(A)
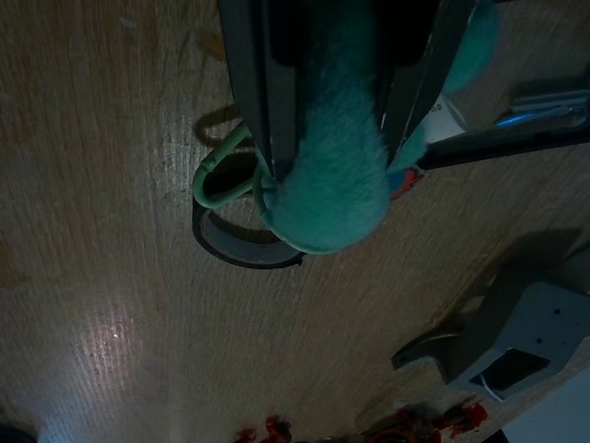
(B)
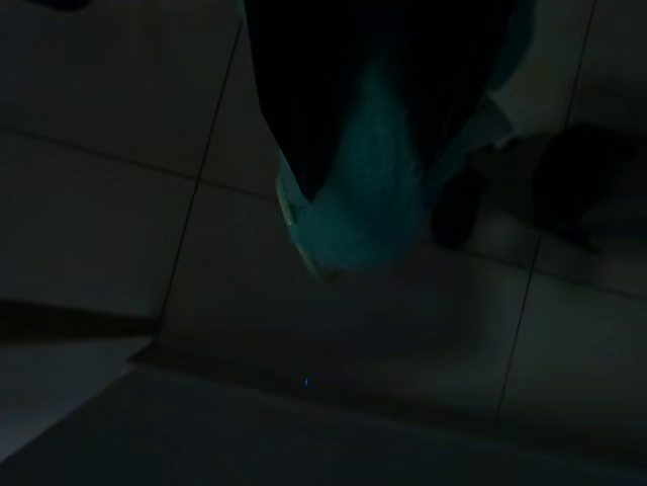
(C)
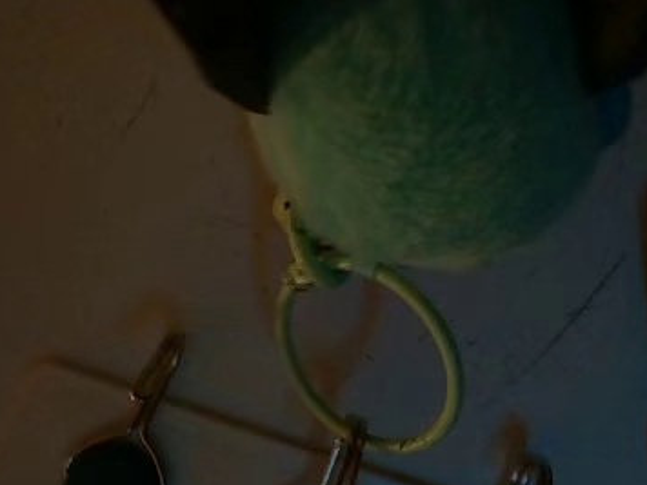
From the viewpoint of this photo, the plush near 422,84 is 8.2cm away.
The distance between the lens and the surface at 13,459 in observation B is 29.1cm.
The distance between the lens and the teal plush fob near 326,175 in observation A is 8.4cm.
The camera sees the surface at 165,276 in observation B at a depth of 65.8cm.
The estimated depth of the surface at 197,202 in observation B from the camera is 65.4cm.
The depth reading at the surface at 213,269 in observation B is 66.2cm.
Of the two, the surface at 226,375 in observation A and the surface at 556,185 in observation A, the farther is the surface at 226,375 in observation A.
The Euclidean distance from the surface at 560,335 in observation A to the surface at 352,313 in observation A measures 13.1cm.
